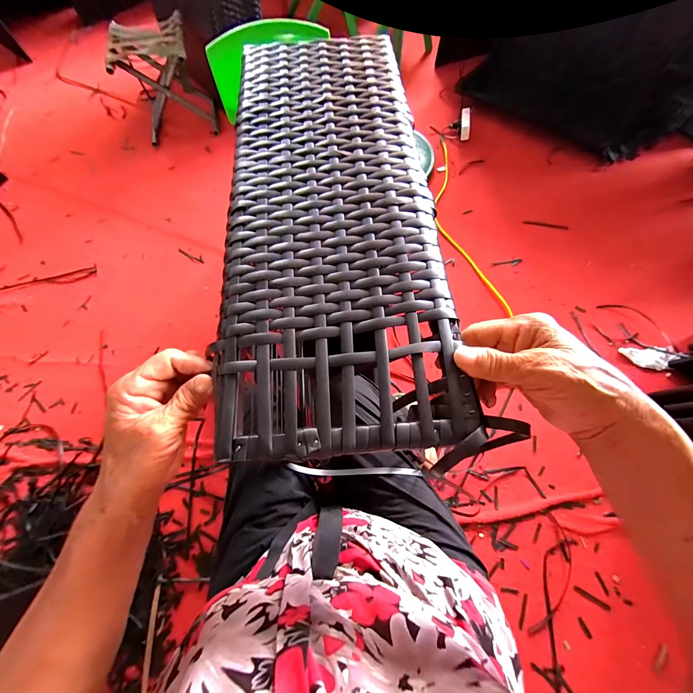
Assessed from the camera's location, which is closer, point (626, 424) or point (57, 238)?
point (626, 424)

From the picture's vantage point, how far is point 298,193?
0.274 metres

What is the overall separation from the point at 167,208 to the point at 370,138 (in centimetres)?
125.8

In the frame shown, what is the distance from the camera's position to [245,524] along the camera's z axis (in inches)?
16.51

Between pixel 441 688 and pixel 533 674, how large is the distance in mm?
787

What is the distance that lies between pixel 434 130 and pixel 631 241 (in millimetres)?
888

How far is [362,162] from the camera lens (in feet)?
0.933

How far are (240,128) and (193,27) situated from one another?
1.607 m

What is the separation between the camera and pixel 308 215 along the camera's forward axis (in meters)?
0.264

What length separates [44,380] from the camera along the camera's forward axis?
3.151 ft

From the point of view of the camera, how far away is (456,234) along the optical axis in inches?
44.53

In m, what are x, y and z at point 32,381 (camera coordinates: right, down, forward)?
(-1.026, 0.116, 0.957)

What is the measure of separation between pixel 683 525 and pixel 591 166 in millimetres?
1540

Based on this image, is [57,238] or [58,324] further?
[57,238]

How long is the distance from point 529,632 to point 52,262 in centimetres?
193.0

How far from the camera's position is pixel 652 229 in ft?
3.462

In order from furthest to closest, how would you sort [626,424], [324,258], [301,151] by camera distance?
[301,151]
[324,258]
[626,424]

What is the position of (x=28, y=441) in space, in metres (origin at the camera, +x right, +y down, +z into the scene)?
(-0.963, 0.287, 0.884)

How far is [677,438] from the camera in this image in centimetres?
17.4

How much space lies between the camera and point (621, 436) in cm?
18.6

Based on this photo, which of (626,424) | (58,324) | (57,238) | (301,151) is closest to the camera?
(626,424)

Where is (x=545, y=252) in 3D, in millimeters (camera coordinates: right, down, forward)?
(723, -342, 1063)

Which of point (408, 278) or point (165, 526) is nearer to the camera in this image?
point (408, 278)
